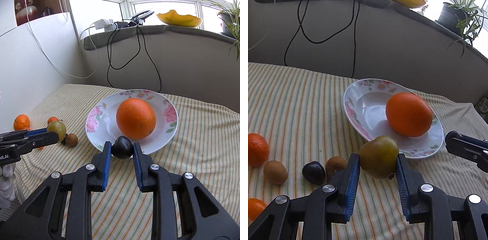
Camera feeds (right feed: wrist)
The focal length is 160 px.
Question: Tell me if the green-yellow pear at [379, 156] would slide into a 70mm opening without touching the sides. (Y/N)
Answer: Y

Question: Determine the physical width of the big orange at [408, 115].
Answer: About 77mm

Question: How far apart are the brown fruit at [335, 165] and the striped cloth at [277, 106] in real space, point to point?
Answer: About 137mm

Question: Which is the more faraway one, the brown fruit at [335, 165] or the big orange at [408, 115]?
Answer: The big orange

